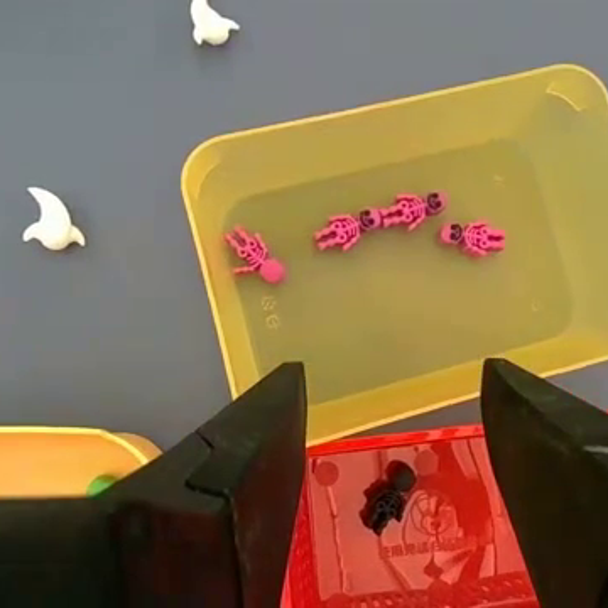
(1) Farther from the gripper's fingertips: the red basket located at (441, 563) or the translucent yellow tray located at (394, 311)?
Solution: the red basket
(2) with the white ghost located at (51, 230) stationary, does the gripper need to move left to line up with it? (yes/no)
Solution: yes
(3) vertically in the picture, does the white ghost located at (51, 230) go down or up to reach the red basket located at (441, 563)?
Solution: down
